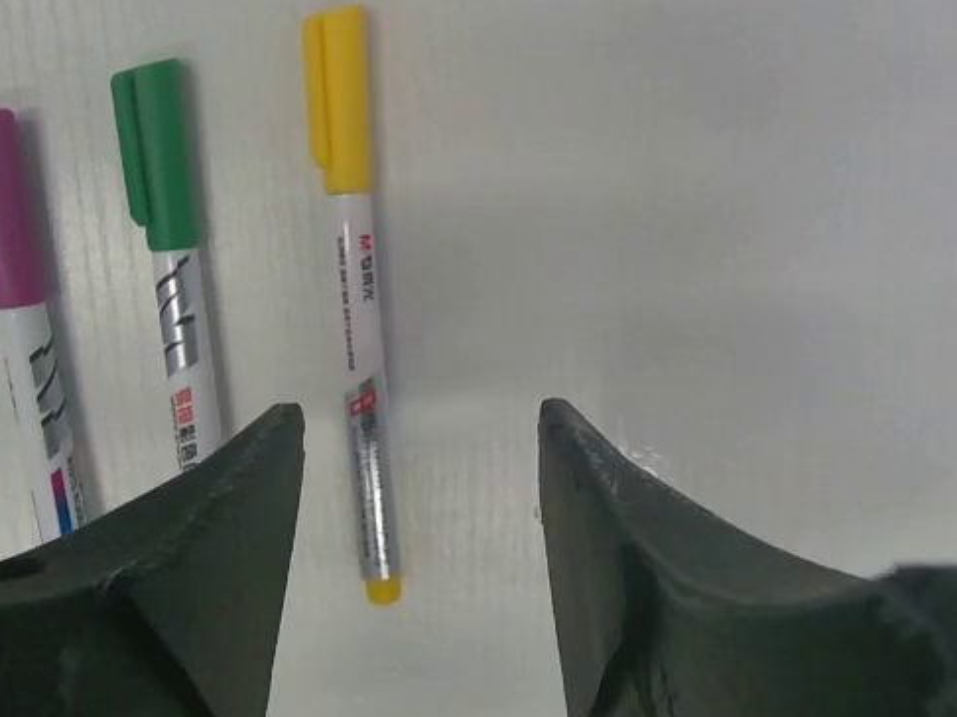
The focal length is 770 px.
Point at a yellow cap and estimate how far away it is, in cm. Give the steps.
Pixel: (337, 73)
Opposite edges: (333, 11), (342, 192)
Span in pixels = √((342 − 333)² + (192 − 11)²) = 181 px
True span ≈ 3.8 cm
Distance from the camera = focal length × true span / span in pixels = 770 × 3.8 / 181 = 16.2 cm
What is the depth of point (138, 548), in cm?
8.0
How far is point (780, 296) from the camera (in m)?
0.20
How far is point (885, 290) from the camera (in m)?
0.20
